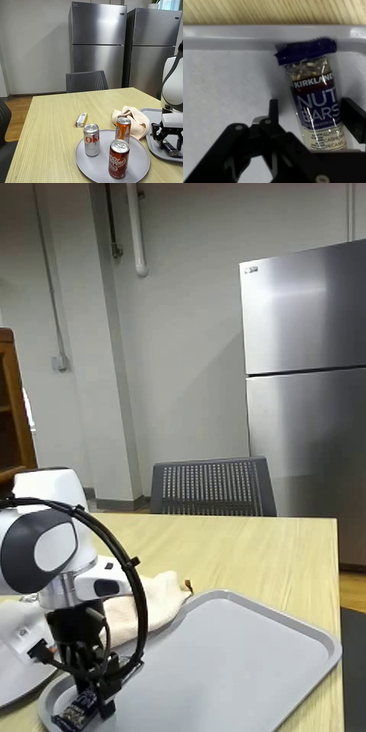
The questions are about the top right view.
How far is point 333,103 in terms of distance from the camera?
5.74 inches

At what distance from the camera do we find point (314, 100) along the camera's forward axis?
145 mm

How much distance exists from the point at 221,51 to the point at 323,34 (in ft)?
0.27

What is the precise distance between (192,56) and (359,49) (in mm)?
137

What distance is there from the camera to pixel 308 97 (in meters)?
0.14

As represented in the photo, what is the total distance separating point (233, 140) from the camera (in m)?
0.10

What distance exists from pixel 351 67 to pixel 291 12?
0.07 m

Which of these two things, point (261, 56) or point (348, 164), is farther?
point (261, 56)

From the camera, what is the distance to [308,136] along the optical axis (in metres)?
0.16

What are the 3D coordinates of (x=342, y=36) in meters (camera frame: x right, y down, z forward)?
(0.048, -0.039, 0.131)

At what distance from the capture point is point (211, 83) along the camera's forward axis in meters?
0.17

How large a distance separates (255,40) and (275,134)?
0.231 feet

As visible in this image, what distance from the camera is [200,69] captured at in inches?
6.46

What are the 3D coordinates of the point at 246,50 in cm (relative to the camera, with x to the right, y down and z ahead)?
(-2.3, -3.4, 15.4)

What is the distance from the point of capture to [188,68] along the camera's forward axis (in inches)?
6.50

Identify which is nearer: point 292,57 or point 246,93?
point 292,57

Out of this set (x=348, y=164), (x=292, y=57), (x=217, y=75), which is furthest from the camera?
(x=217, y=75)

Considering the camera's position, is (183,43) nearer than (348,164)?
No

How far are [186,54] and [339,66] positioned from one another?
0.13 meters

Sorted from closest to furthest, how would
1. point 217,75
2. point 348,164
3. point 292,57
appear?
1. point 348,164
2. point 292,57
3. point 217,75

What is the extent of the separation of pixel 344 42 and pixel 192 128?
161mm

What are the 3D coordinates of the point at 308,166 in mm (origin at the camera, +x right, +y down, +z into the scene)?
(14, 30, 75)

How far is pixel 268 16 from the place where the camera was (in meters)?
0.15
